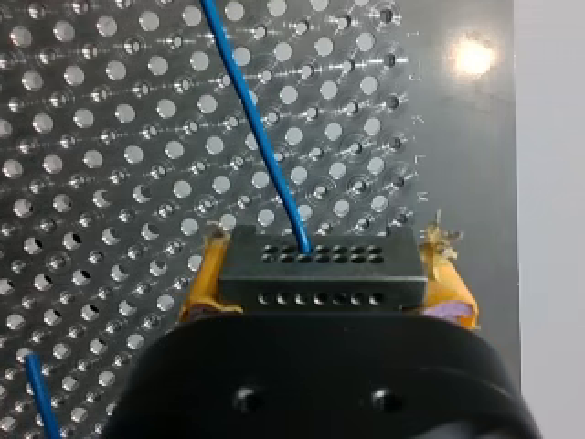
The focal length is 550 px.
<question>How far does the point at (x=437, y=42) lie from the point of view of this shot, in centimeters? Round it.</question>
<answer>26</answer>
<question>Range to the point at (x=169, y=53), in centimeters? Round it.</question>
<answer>26</answer>
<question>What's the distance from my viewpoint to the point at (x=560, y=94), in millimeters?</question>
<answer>281</answer>
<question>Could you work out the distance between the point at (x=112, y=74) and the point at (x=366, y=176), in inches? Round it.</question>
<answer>5</answer>
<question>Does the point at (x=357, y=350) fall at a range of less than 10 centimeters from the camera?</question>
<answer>yes</answer>
